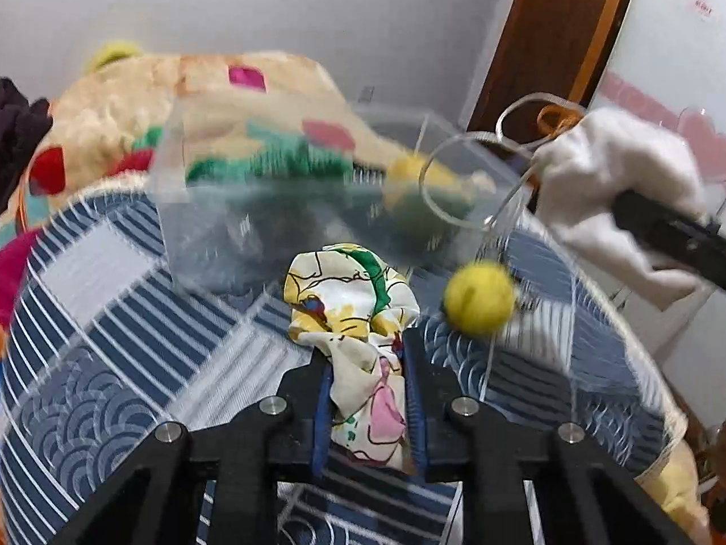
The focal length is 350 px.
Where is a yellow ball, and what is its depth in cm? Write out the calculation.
Pixel: (479, 296)
Endpoints: (478, 261), (478, 336)
Size in the image = 336 − 261 = 75 px
Physical size ≈ 4.8 cm
Distance from the camera = focal length × physical size / size in the image = 350 × 4.8 / 75 = 22.4 cm
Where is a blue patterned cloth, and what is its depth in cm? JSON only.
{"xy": [109, 355], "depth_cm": 14.3}
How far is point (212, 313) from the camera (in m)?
0.186
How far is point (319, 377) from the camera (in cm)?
9.4
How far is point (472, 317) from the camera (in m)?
0.209
